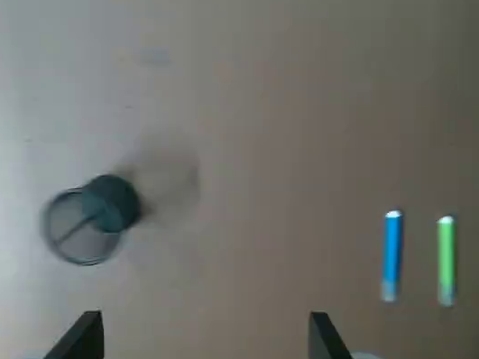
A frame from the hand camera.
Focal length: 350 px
If you cut the photo in half but wanted to keep the blue marker at pixel (393, 218), which half would you keep, right or left?
Right.
To come at the blue marker at pixel (393, 218) from its side facing away from the gripper, should you approach it from its left or right, in the camera's view?
Right.
